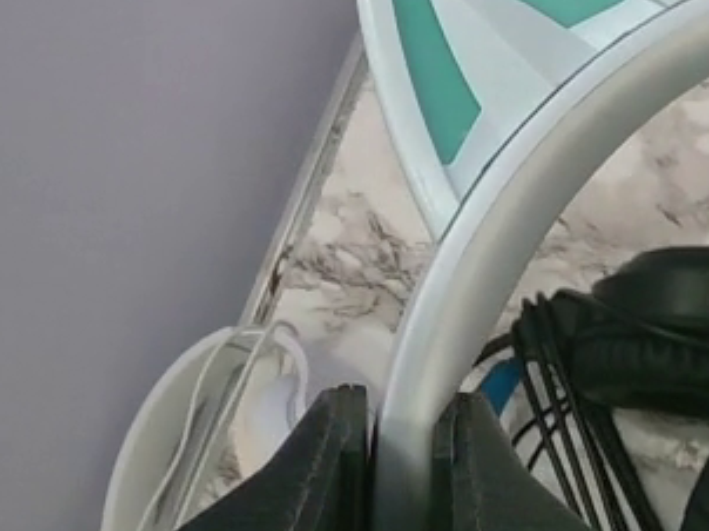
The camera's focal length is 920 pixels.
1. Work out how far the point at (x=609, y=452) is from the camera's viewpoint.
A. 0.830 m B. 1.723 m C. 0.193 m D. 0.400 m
D
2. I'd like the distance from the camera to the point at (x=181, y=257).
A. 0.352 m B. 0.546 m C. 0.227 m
B
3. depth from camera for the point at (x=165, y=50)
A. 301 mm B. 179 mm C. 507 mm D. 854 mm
C
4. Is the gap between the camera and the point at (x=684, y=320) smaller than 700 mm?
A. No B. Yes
B
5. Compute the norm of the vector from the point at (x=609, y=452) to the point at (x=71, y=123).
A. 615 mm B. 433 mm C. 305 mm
C
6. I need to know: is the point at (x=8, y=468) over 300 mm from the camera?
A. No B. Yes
B
